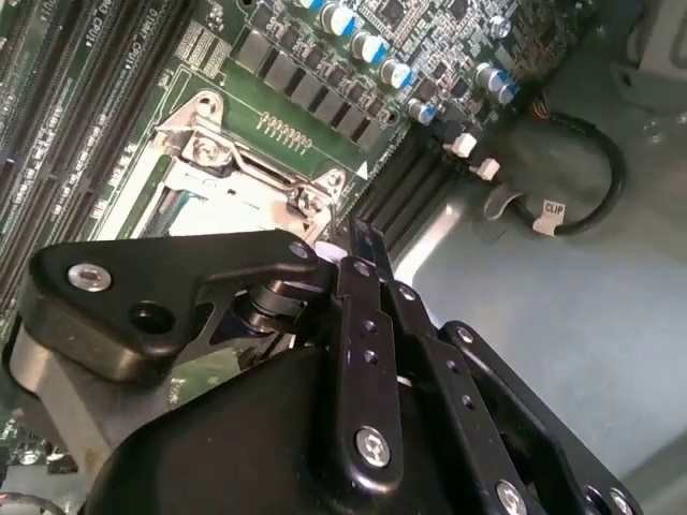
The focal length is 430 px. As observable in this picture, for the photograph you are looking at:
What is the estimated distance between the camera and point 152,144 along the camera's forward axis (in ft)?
0.436

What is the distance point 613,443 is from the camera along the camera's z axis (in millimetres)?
135

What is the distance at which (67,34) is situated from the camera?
0.109 meters

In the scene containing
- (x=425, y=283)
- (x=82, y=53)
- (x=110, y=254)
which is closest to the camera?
(x=110, y=254)

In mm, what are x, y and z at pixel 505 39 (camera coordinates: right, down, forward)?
(63, -84, 163)

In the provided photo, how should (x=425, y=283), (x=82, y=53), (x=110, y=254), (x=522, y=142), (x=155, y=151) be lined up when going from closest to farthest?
(x=110, y=254) < (x=82, y=53) < (x=155, y=151) < (x=522, y=142) < (x=425, y=283)

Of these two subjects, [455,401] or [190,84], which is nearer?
[455,401]

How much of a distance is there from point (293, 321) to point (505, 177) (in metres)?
0.127

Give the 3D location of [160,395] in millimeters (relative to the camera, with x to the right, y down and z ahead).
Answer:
(-30, 23, 69)

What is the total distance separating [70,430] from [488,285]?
0.160m

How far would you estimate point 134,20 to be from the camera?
113 mm

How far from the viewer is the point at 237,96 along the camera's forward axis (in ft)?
0.445

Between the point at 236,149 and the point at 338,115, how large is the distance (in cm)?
3.7

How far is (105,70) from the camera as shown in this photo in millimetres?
117

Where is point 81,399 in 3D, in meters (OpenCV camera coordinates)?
(-0.039, 0.021, 0.062)

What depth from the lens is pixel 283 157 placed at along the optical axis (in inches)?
6.10

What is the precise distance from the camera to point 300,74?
134mm

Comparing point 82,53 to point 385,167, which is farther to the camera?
point 385,167

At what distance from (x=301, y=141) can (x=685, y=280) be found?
0.135 m

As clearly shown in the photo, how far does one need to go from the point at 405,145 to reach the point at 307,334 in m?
0.094

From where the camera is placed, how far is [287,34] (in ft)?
0.429

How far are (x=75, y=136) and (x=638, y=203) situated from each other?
0.185m

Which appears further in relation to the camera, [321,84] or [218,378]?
[218,378]
